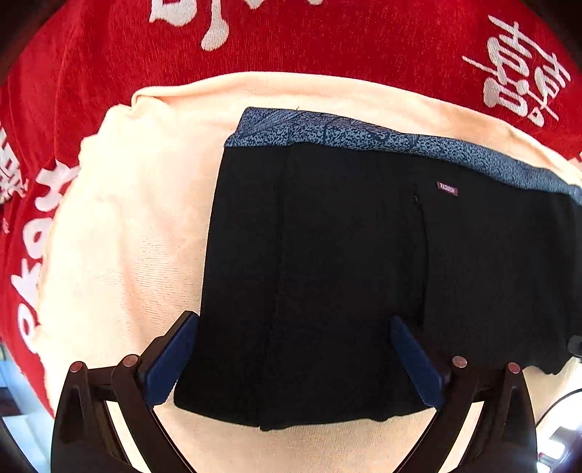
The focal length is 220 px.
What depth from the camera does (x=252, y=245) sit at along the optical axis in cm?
13.5

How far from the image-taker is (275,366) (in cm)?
11.6

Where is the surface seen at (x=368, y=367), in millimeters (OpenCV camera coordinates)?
(46, 72, 115)

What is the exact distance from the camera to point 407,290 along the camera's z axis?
0.428ft

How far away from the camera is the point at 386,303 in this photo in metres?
0.128

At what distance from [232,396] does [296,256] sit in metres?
0.091

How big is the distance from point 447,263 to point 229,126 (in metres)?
0.205

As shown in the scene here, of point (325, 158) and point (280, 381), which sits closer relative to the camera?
point (280, 381)

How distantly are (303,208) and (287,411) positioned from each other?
124 mm

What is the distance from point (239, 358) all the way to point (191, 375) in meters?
0.031

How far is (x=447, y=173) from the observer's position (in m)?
0.148

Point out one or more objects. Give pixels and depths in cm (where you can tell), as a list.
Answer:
- cream cloth (120,247)
- black pants (349,277): 13.1 cm

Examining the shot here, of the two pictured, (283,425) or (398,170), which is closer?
(283,425)

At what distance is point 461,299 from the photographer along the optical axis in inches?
5.05

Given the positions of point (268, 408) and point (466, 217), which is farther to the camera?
point (466, 217)

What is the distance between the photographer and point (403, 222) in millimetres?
141

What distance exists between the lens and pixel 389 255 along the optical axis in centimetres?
13.5

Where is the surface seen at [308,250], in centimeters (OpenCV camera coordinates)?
(1.0, 0.2, 13.3)
